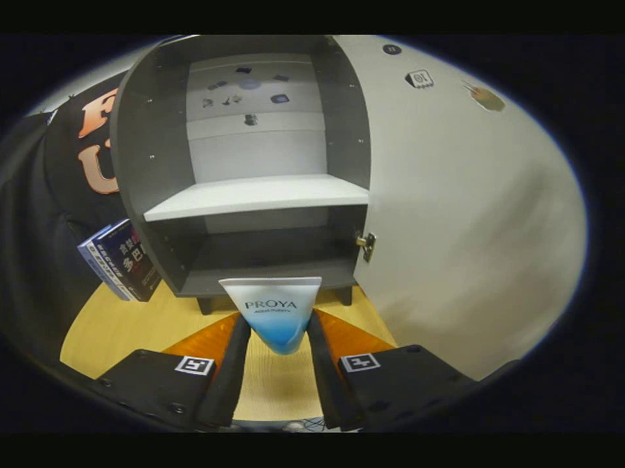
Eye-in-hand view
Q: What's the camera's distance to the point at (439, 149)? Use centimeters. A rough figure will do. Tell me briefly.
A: Its depth is about 18 cm.
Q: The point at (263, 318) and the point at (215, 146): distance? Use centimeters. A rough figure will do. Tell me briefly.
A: About 56 cm apart.
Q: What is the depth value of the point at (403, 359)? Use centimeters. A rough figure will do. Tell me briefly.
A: Looks like 7 cm.
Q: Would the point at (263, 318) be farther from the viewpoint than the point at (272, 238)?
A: No.
